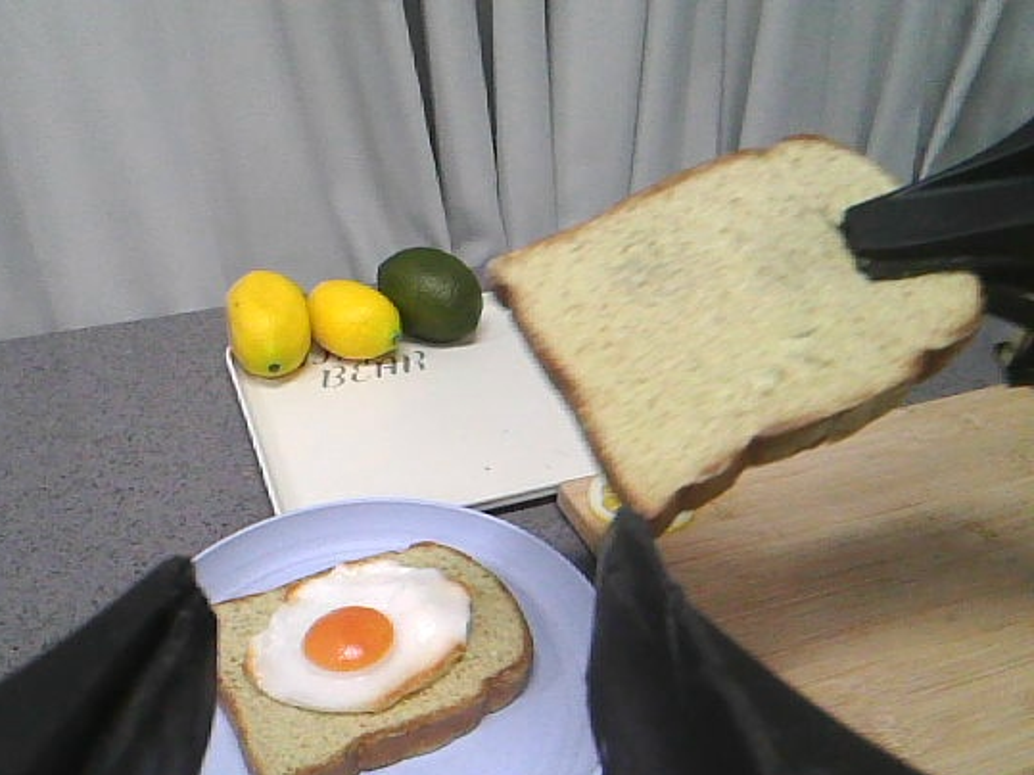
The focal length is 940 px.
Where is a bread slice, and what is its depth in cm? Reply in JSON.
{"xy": [712, 334], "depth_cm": 30.9}
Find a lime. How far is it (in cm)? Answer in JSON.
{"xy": [430, 286], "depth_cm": 69.1}
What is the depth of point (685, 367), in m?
0.303
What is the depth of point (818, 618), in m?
0.443
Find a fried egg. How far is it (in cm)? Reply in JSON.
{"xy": [371, 632], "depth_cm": 41.7}
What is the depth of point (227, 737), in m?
0.408
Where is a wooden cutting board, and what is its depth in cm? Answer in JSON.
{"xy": [866, 561], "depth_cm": 47.5}
